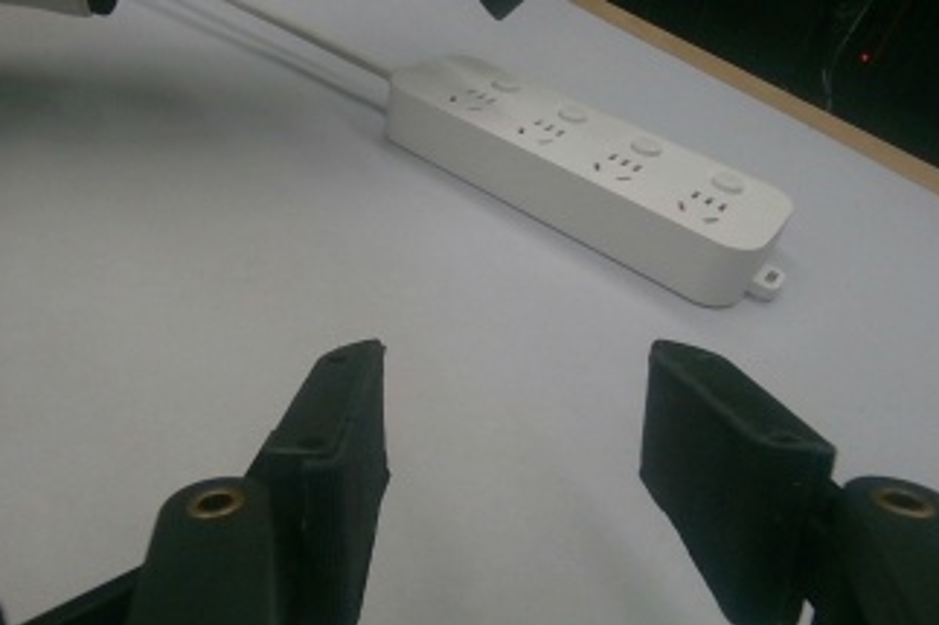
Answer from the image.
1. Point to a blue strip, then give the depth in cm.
Not visible
2. At what distance from the camera does the strip at (x=585, y=155) appear? Use cm. Round it.
Roughly 29 centimeters
